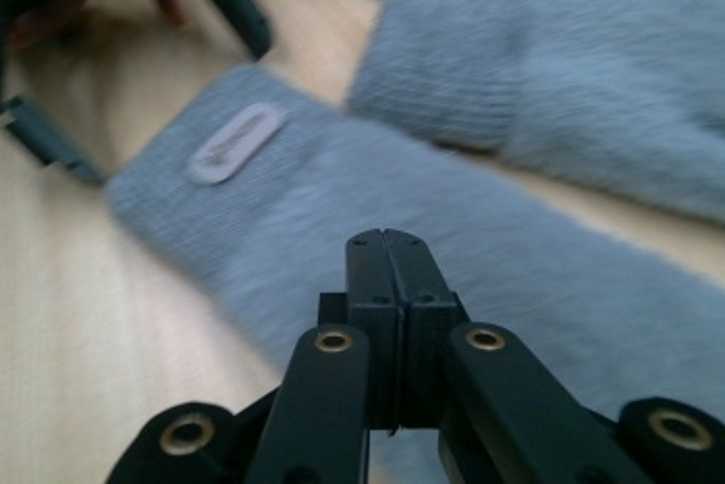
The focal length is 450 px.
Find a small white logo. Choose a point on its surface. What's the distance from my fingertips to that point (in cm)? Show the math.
Where the fingertips would meet: at (379, 260), depth ~ 11.2 cm
Small white logo: at (235, 142), depth ~ 17.3 cm
Forward = object depth - fingertip depth = 17.3 - 11.2 = 6.1 cm
Right of the fingertips ~ -5.0 cm
Down from the fingertips ~ -4.2 cm
Distance = sqrt(forward**2 + right**2 + down**2) = sqrt(6.1**2 + (-5.0)**2 + (-4.2)**2) = 8.9 cm
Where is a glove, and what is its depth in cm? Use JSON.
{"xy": [636, 333], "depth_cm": 11.0}
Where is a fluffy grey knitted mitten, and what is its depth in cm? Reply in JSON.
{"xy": [605, 82], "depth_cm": 15.9}
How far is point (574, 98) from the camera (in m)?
0.16
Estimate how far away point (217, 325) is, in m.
0.15
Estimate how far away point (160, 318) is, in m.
0.15
